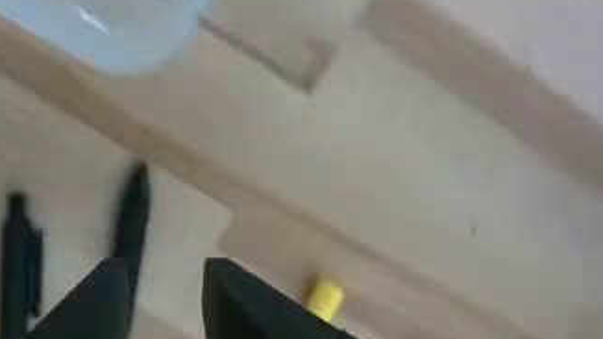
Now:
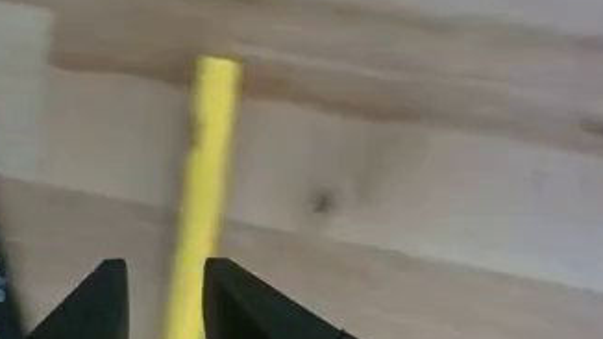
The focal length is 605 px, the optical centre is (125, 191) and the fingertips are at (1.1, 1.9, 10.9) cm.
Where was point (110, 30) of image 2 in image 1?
[266, 240]
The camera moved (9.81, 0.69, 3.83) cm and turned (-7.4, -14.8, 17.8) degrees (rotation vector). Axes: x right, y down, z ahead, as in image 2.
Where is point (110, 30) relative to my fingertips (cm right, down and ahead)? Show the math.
Same point in image 1: (266, 240)
Lens distortion: small
With the camera's turn undone = (266, 240) rotated by (7.4, 14.8, -17.8) degrees = (441, 87)
Disparity in x = 441 − 110 = 331 px
Pixels from centre = 441 − 125 = 316 px
Depth = (focal length × move right − pixels from centre × move ahead) ÷ disparity = (605 × 9.81 − 316 × 3.83) ÷ 331 = (5935.05 − 1210.28) ÷ 331 = 4724.77 ÷ 331 = 14.3 cm
Right of the camera = (x − centre x) × depth ÷ focal length = (110 − 125) × 14.3 ÷ 605 = -0.4 cm
Down from the camera = (y − centre y) × depth ÷ focal length = (30 − 191) × 14.3 ÷ 605 = -3.8 cm
Offset = (right, down, depth) − fingertips = (-0.4, -3.8, 14.3) − (1.1, 1.9, 10.9) = (-1.5, -5.7, 3.4) cm
Between the fingers? no
